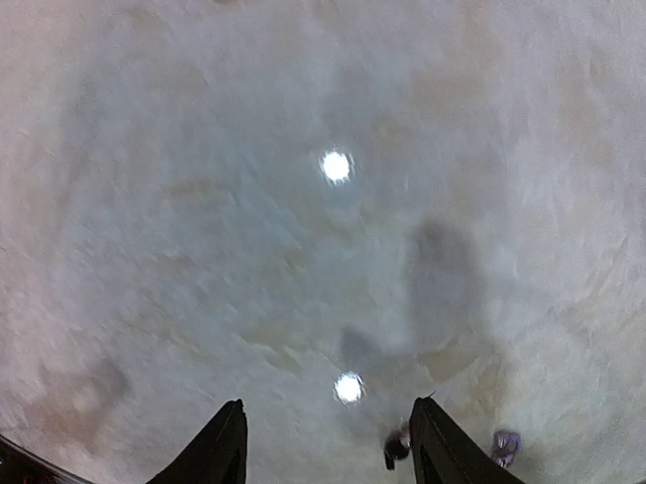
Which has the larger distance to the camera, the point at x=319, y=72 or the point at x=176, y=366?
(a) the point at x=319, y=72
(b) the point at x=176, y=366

b

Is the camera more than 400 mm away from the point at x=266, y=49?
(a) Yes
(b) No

b

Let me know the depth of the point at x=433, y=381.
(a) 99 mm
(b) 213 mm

b

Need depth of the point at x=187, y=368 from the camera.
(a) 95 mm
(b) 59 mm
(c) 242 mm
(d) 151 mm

c

